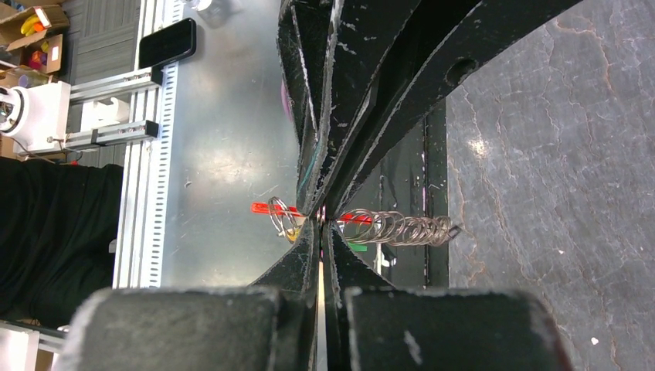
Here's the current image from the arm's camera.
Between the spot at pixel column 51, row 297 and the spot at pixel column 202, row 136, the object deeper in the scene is the spot at pixel column 51, row 297.
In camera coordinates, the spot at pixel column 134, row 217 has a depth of 64.8 centimeters.
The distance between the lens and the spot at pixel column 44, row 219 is 77.7 centimeters.
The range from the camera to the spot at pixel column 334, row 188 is 13.0 centimeters.
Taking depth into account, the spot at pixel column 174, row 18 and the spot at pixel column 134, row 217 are 41.0 centimeters apart.
